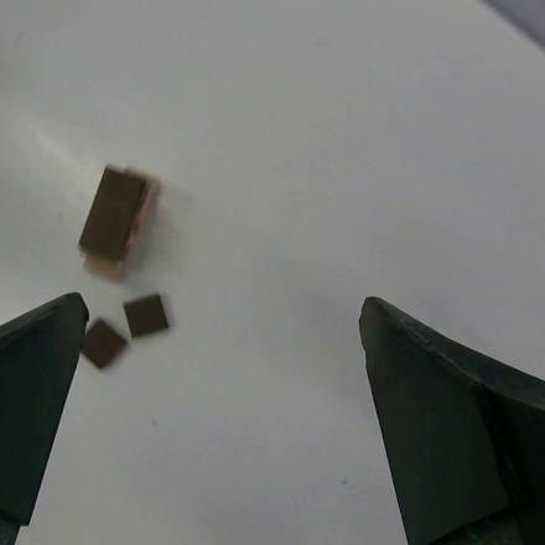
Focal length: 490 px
Must the end effector translate rightward to align with the dark brown block at (146, 316)?
no
Determine the axial distance between the fingertips and the dark brown block at (146, 316). In mm, please. Number only.
131
